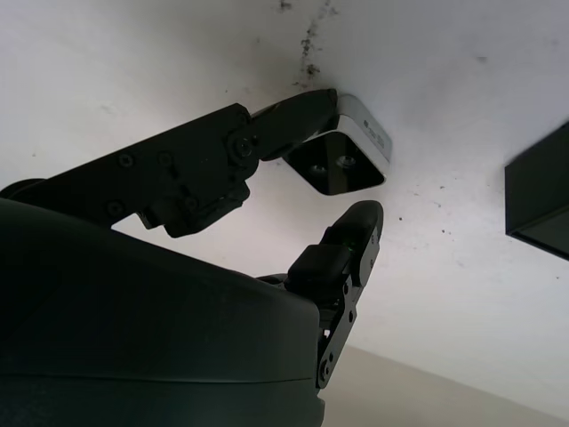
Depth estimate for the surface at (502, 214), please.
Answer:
Depth: 7.6 in.
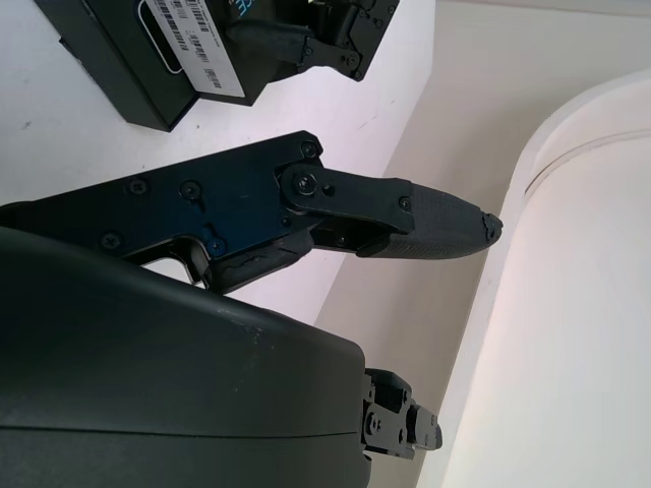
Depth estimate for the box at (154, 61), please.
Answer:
Depth: 8.4 in.
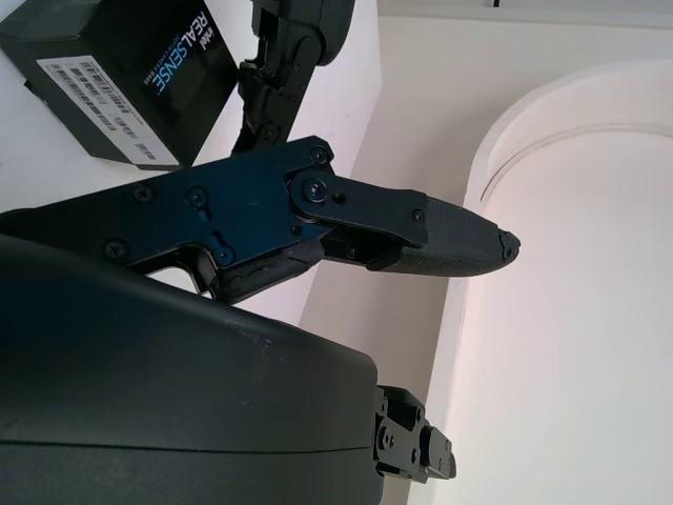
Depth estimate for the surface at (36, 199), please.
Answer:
Depth: 8.9 in.
